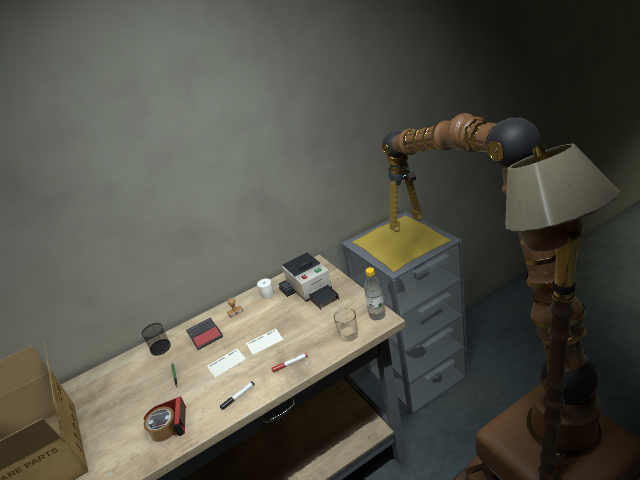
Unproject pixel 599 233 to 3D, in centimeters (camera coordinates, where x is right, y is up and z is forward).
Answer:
(195.3, 4.5, 349.6)

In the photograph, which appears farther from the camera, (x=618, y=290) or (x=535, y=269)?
(x=618, y=290)

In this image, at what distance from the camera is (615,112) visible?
10.339 feet

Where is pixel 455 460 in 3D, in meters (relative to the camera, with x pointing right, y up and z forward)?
(0.620, -1.009, 2.290)

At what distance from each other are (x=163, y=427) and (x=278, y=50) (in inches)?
53.85

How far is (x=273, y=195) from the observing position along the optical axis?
6.840 ft

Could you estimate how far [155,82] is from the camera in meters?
1.681

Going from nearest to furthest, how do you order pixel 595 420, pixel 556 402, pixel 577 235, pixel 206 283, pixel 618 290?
1. pixel 577 235
2. pixel 556 402
3. pixel 595 420
4. pixel 206 283
5. pixel 618 290

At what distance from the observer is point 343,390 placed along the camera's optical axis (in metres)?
2.438

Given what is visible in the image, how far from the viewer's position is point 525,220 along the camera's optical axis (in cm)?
94.4

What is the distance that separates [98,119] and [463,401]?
6.905ft

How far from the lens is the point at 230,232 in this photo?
2.045 metres

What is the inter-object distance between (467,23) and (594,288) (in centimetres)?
180.3

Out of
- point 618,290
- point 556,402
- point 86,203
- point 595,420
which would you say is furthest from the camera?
point 618,290

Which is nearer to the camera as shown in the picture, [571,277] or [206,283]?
[571,277]

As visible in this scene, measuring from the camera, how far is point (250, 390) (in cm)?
170.2

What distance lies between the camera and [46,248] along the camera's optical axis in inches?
66.93

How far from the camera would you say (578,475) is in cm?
142.7

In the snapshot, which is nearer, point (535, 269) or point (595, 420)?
point (535, 269)

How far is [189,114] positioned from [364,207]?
942mm

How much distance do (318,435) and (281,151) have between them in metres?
1.266

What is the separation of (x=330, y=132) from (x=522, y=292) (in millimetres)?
1782

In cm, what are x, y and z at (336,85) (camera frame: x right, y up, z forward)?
(6.7, 63.1, 204.4)
